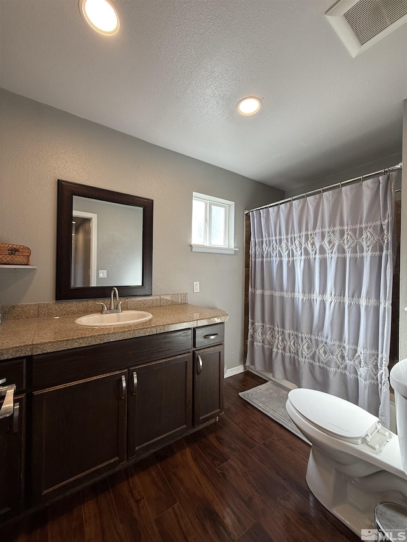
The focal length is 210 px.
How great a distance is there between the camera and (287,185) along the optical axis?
287 cm

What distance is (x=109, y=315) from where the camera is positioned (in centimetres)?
161

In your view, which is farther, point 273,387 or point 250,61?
point 273,387

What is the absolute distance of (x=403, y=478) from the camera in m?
0.93

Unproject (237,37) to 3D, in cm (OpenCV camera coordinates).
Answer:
(17, -115, 105)

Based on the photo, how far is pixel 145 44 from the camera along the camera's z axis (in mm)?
1091

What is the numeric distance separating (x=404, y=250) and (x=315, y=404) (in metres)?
1.17

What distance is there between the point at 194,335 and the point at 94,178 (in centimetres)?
146

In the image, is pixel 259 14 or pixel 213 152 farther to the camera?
pixel 213 152

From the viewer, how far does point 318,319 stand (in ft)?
6.44

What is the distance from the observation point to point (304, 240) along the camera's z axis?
2.08 metres

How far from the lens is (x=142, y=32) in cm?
104

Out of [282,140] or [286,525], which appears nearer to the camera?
[286,525]

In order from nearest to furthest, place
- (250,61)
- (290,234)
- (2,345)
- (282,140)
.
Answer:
(2,345) < (250,61) < (282,140) < (290,234)

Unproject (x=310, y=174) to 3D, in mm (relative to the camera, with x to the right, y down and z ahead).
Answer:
(1256, -1140, 2508)

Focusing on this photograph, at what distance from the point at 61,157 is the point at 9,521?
2.11 meters

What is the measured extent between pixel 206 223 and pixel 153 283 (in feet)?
3.10

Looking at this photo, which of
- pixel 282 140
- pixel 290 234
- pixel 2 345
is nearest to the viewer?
pixel 2 345

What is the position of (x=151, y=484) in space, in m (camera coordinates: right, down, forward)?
(-0.31, 1.25, 1.24)

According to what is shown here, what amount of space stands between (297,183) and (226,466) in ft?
9.87

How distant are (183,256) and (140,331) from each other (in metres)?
1.04

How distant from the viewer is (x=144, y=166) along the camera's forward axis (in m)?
1.93

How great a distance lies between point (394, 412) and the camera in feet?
5.22
